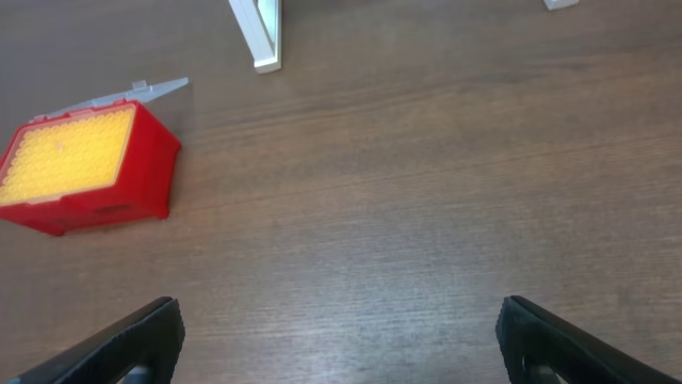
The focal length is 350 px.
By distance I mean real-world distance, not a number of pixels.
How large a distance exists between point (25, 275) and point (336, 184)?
0.290 meters

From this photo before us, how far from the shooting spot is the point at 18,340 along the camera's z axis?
0.280 metres

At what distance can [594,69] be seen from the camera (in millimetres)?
282

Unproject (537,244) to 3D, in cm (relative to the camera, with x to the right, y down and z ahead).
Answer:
(13.2, 3.3, 23.1)

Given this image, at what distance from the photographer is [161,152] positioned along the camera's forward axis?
1.010 feet

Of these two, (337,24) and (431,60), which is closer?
(431,60)

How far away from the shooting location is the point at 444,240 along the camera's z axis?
0.804 ft

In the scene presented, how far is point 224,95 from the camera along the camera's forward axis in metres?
0.359

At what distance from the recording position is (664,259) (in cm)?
21.2

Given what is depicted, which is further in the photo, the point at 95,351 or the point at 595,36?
the point at 595,36

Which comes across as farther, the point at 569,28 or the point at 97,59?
the point at 97,59

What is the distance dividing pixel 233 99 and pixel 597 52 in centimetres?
32.9

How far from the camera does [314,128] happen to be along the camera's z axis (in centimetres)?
31.4

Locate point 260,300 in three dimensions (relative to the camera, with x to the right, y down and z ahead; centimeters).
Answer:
(-5.7, 7.7, 25.4)

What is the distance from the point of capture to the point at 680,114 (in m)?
0.250

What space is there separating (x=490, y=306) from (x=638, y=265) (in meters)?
0.093

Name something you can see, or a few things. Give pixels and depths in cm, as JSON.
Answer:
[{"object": "red tip box", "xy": [144, 182], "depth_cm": 27.9}]

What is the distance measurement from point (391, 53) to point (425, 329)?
25.0 cm
